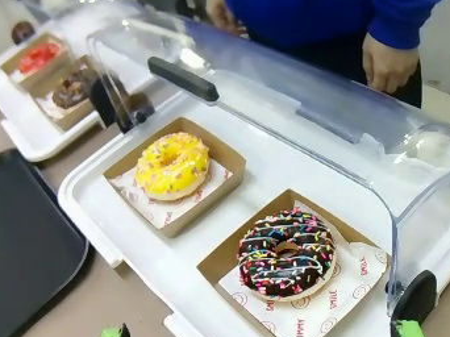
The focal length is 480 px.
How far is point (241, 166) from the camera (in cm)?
53.5
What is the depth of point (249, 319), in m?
0.431
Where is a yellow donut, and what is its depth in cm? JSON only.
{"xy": [173, 167], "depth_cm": 54.2}
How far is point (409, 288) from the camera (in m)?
0.357
